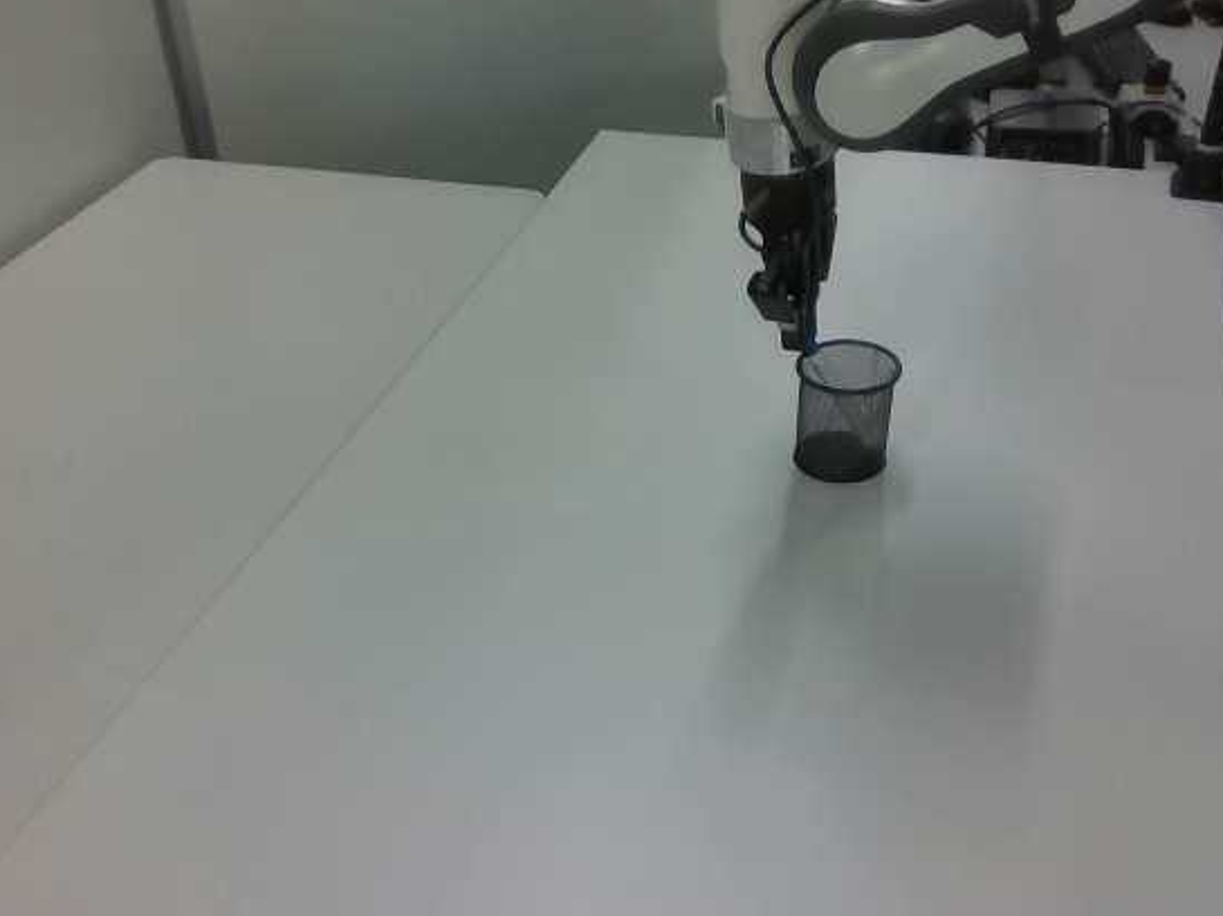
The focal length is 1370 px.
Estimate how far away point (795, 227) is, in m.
1.09
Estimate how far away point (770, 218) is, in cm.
109.4
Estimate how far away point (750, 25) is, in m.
0.99
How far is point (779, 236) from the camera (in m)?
1.10
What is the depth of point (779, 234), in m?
1.10
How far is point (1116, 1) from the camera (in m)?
0.84
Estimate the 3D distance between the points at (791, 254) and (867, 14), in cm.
25.3
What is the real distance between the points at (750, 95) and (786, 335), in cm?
22.9
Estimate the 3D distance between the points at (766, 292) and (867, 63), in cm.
24.8
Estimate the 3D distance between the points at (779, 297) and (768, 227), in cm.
5.7
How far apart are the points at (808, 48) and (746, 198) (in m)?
0.20
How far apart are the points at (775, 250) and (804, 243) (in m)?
0.04
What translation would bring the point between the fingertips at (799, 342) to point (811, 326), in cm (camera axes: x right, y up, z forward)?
0.9, 1.3, -0.6
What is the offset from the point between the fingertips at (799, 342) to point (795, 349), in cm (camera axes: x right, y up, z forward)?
-0.8, -0.8, -1.9
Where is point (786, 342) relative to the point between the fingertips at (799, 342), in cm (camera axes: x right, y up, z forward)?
-1.6, -0.2, -1.9
